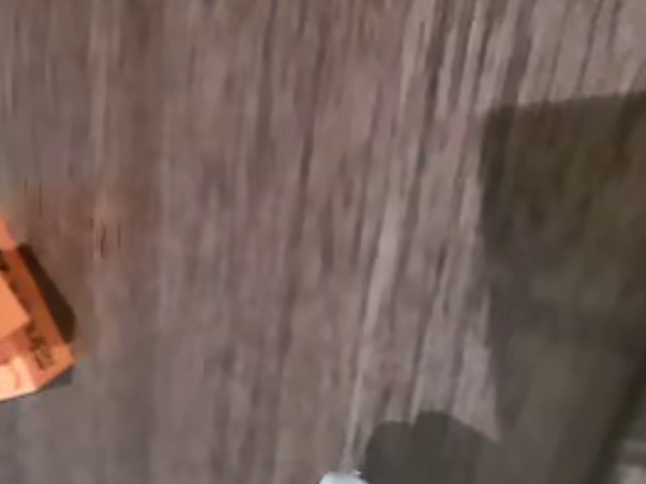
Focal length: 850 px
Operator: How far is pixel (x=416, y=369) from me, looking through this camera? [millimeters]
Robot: 123 mm
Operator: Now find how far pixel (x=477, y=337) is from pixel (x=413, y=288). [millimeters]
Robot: 10 mm
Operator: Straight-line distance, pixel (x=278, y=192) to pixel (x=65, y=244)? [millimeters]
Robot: 48 mm
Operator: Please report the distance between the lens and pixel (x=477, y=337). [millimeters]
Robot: 116 mm
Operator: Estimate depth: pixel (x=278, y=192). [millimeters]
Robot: 123 mm
